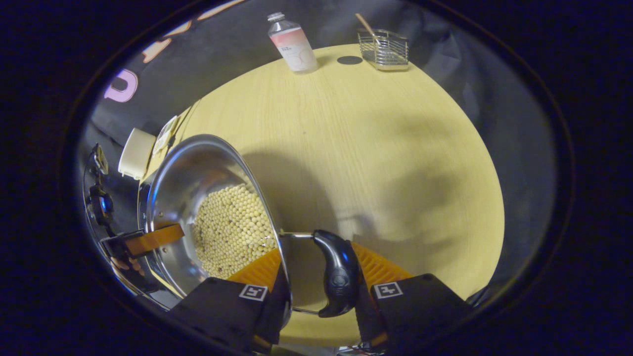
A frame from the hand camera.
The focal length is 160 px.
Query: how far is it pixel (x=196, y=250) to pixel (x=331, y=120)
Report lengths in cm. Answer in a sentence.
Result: A string stretched from pixel (x=196, y=250) to pixel (x=331, y=120) would measure 33.7 cm.
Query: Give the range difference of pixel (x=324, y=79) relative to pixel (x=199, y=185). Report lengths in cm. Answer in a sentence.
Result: Depth-wise, pixel (x=324, y=79) exceeds pixel (x=199, y=185) by 4.1 cm.
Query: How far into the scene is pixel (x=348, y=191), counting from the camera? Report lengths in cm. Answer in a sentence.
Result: From the lens, pixel (x=348, y=191) is about 18.0 cm away.
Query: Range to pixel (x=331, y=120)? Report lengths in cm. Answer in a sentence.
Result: The z-distance from the camera to pixel (x=331, y=120) is 21.4 cm.
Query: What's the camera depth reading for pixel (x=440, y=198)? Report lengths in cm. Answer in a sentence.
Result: The range from the camera to pixel (x=440, y=198) is 14.8 cm.
